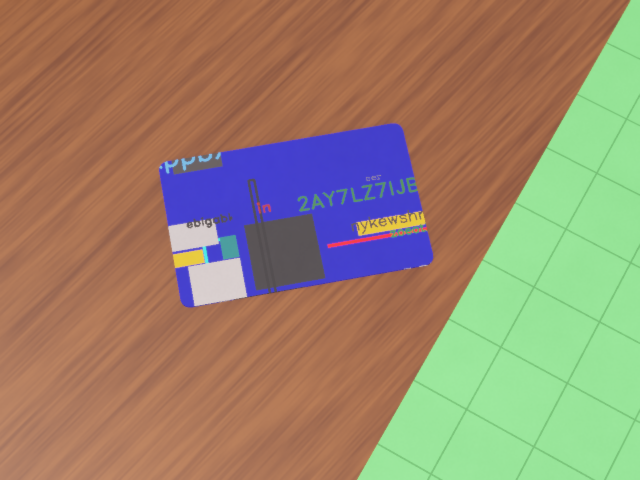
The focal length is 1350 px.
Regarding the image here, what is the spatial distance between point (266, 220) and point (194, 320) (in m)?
0.043

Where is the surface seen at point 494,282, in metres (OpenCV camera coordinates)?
(0.058, 0.014, 0.452)

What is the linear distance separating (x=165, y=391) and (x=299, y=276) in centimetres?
5.9

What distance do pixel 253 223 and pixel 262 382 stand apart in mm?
56

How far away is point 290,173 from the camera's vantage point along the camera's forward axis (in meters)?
0.465

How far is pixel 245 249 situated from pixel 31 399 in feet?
0.281

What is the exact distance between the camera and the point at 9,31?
0.485m

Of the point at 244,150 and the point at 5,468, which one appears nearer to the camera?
the point at 5,468

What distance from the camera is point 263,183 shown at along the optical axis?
0.463m

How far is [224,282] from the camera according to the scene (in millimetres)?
450

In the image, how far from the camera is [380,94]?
1.568 feet

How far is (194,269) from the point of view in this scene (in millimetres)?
451

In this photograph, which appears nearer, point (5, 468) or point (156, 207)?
point (5, 468)

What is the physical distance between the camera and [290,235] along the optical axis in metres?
0.456

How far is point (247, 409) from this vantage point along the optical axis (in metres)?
0.435

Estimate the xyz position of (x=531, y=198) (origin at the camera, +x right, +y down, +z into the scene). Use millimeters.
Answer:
(73, -14, 463)

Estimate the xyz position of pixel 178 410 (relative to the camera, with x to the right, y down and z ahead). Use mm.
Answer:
(-46, 55, 434)

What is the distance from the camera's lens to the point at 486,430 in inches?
17.04

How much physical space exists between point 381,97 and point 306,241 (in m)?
0.061

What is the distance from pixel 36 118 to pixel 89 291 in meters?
0.068
